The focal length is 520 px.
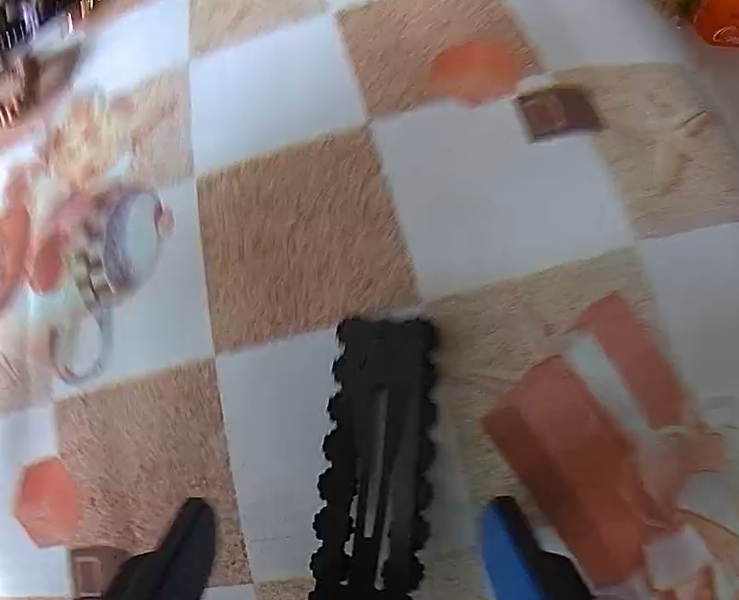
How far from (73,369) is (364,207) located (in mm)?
110

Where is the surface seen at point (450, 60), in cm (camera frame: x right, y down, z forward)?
(2.9, -8.6, 17.0)

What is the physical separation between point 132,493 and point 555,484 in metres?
0.122

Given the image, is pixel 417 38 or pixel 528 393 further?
pixel 417 38

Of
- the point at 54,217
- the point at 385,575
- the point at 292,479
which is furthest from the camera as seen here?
the point at 54,217

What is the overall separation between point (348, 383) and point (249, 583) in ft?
0.206

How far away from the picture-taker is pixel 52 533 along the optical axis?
0.448 feet

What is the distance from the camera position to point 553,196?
0.145 metres

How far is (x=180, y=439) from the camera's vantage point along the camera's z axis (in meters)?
0.142

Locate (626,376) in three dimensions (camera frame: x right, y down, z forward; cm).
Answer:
(6.8, 1.8, 12.5)

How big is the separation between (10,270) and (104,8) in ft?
0.533

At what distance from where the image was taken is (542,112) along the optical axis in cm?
15.5

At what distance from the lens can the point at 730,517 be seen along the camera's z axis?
10.5cm

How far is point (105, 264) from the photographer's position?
167 millimetres

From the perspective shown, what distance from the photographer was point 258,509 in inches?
5.20

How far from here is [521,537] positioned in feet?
0.305

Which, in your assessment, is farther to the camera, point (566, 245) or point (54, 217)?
point (54, 217)

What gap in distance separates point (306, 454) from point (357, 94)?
0.397 feet

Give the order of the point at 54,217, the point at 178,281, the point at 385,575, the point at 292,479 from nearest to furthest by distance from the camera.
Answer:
1. the point at 385,575
2. the point at 292,479
3. the point at 178,281
4. the point at 54,217

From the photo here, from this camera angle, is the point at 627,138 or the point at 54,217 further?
the point at 54,217

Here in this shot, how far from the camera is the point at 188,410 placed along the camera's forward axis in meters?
0.145

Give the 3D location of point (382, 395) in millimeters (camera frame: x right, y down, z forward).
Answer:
(3, 24, 131)

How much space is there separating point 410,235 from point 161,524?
0.370 ft
